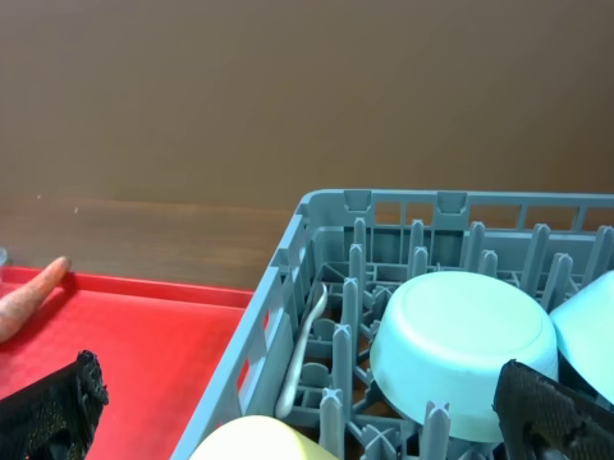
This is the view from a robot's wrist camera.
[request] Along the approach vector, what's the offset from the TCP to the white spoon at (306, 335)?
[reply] 0.210m.
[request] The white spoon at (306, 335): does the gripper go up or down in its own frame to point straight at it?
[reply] Down.
